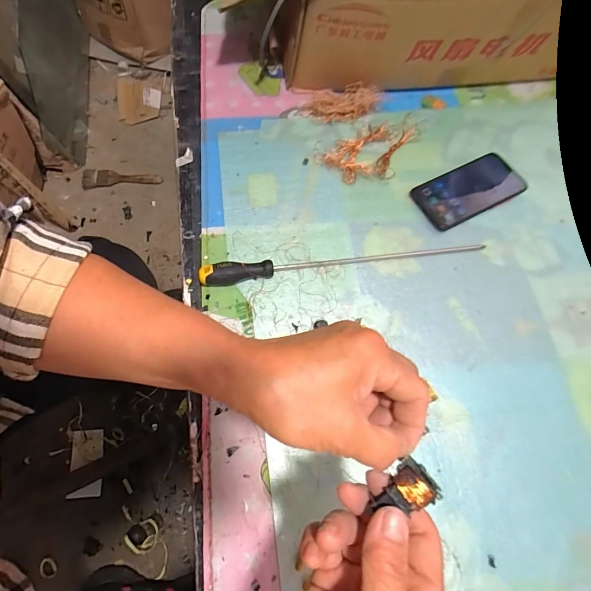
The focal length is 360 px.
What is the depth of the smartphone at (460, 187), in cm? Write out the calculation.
Edges: (422, 213), (512, 169)
Real span parallel to the image plane ≈ 14.9 cm
Span in the image = √((512 − 422)² + (213 − 169)²) = 100 px
Depth = focal length × real span / span in the image = 360 × 14.9 / 100 = 53.6 cm
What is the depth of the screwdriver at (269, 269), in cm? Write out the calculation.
Edges: (200, 268), (481, 250)
Real span parallel to the image plane ≈ 37.6 cm
Span in the image = √((481 − 200)² + (268 − 250)²) = 282 px
Depth = focal length × real span / span in the image = 360 × 37.6 / 282 = 48.0 cm
